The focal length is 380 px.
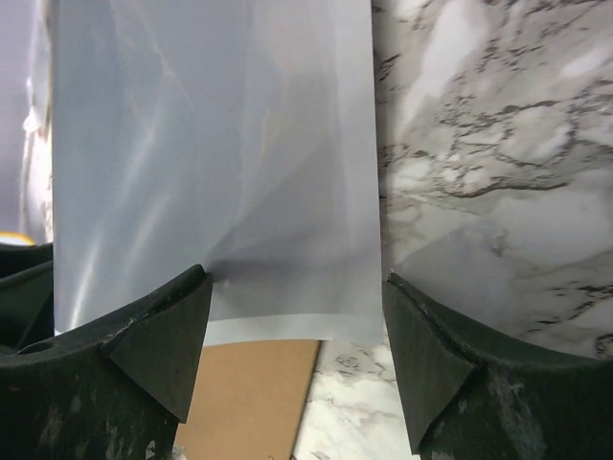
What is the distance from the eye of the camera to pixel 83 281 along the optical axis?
18.2cm

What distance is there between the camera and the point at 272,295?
6.67 inches

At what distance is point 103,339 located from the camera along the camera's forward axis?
8.0 centimetres

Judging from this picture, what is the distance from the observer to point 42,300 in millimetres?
245

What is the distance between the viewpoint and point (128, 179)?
17.0 cm

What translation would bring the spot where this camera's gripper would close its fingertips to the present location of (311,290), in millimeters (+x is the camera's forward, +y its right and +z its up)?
(19, 7, -6)

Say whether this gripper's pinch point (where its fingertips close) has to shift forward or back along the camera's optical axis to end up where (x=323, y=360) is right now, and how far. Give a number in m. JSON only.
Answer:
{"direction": "forward", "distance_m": 0.045}

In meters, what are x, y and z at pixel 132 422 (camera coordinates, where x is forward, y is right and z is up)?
(0.086, -0.041, -0.044)

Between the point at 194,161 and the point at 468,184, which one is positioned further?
the point at 194,161

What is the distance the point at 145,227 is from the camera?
0.563ft

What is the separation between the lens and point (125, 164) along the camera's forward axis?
170 mm

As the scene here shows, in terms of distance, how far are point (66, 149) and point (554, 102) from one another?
197mm

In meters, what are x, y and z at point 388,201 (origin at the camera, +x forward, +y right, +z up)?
(0.148, 0.031, 0.012)

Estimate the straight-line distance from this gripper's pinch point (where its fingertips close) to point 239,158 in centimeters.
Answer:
5.7

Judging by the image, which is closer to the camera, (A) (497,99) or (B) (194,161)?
(A) (497,99)

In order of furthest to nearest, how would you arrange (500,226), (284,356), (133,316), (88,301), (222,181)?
(284,356) → (88,301) → (222,181) → (500,226) → (133,316)

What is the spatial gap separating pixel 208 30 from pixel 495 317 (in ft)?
0.513

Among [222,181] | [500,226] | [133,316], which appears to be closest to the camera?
[133,316]

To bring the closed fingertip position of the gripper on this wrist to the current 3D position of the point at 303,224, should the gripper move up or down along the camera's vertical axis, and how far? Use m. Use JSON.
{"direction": "up", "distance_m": 0.023}

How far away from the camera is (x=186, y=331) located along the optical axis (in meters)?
0.120

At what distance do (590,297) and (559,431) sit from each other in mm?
77

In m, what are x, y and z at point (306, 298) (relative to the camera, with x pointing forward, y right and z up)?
(0.169, -0.001, -0.030)

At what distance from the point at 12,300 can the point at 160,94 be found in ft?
0.591

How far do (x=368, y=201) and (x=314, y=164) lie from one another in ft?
0.087

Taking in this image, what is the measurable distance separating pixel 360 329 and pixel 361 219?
5.1 cm

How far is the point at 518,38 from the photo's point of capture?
0.352 ft

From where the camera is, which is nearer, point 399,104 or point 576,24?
point 576,24
